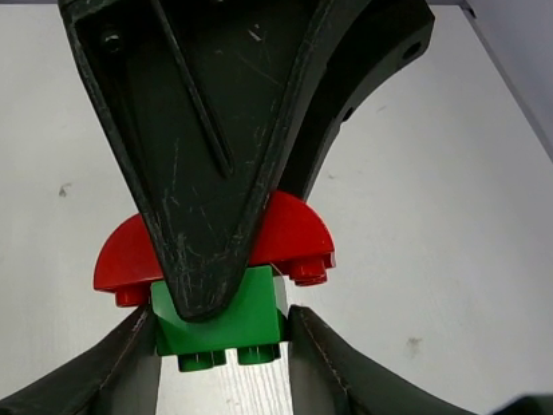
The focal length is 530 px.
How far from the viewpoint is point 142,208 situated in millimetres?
125

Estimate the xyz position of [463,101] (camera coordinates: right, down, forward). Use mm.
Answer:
(232, -132, 693)

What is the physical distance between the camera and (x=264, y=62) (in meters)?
0.129

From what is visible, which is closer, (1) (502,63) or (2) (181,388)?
(2) (181,388)

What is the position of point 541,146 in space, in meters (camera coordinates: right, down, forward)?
(0.319, -0.072, 0.675)

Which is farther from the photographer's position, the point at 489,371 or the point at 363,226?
the point at 363,226

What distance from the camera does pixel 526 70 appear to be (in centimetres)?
74.7

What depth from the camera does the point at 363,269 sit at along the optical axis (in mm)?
514

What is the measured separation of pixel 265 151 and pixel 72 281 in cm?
36.8

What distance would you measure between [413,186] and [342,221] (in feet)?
0.331

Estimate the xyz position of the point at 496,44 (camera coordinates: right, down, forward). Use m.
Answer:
(0.310, -0.230, 0.796)

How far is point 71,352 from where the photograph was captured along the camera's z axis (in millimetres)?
405

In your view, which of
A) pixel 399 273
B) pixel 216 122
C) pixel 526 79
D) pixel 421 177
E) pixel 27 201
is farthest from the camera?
pixel 526 79

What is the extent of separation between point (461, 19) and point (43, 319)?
693 millimetres

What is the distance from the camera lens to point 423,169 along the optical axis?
0.609 metres

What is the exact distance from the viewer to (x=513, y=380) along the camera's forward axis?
483 mm

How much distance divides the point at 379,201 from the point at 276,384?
0.758 ft

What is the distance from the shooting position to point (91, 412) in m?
0.072

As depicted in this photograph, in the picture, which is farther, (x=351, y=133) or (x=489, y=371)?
(x=351, y=133)

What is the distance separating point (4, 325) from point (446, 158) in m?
0.493

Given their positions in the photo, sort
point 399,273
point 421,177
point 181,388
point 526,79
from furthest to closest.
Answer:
point 526,79 → point 421,177 → point 399,273 → point 181,388

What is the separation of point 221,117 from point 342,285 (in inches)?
15.36

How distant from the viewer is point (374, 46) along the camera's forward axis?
170 mm
